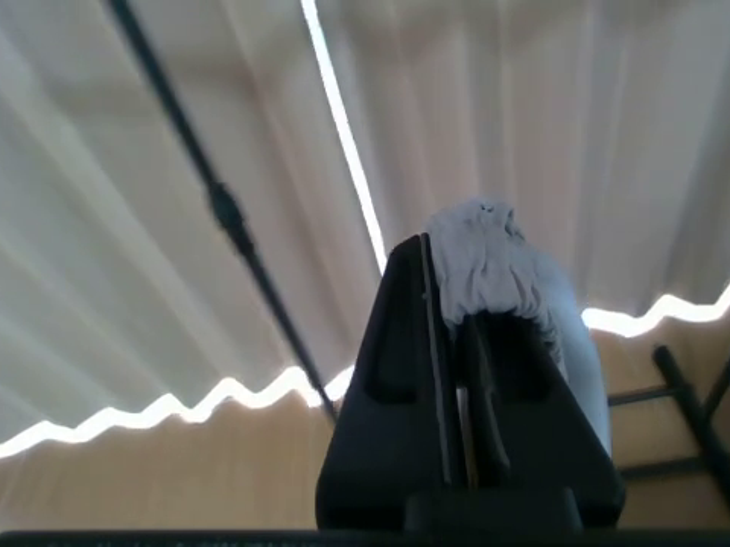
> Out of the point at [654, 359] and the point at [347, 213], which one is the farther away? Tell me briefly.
The point at [654, 359] is further.
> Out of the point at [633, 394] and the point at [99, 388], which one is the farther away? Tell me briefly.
The point at [99, 388] is further.
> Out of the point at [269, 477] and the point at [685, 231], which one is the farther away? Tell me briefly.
The point at [269, 477] is further.
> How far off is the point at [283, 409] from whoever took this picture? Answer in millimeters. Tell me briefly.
1313 mm from the camera.
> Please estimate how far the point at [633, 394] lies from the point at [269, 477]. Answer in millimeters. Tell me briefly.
The distance is about 886 mm.
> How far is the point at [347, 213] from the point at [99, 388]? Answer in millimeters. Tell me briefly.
Approximately 838 mm.
